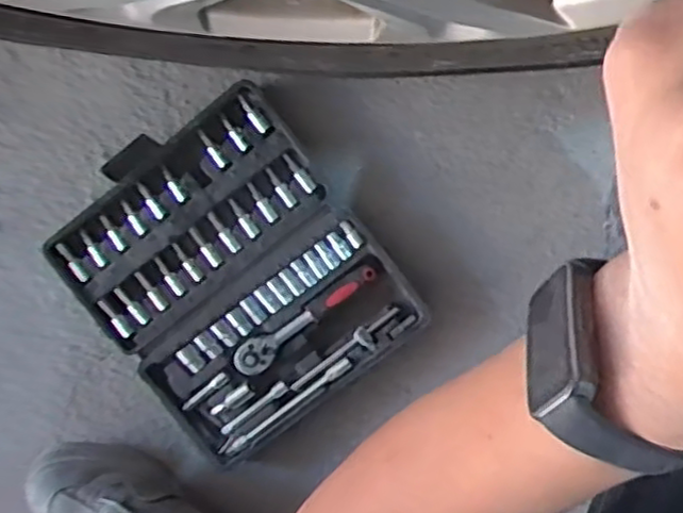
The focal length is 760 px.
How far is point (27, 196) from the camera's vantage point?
0.573m

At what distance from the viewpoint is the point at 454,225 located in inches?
23.63

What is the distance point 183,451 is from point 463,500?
1.452 feet

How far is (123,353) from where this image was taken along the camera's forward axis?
61.6 cm

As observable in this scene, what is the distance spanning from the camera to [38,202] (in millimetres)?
572

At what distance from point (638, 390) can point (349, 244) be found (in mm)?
416

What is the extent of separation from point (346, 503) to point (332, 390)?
32.0 cm

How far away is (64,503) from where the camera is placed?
1.980 ft

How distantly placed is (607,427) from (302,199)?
0.418 m

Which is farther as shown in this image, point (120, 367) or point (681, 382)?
point (120, 367)

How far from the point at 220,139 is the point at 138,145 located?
0.199 feet

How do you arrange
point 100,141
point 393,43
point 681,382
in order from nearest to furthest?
1. point 681,382
2. point 393,43
3. point 100,141

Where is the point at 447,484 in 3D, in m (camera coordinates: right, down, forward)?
(0.035, 0.075, 0.251)

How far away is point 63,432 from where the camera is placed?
643mm

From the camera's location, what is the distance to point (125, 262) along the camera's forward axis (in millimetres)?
591

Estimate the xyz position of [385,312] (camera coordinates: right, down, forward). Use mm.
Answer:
(35, 44, 606)

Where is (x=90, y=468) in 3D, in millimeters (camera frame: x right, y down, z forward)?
(-202, 171, 619)

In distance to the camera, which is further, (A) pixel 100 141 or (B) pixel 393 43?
(A) pixel 100 141

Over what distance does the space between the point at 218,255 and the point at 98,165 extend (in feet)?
0.374

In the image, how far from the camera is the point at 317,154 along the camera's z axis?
598 mm

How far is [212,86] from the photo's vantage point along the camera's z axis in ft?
1.971

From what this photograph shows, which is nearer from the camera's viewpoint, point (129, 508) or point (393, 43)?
point (393, 43)

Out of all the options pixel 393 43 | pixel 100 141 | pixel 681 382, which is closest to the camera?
pixel 681 382
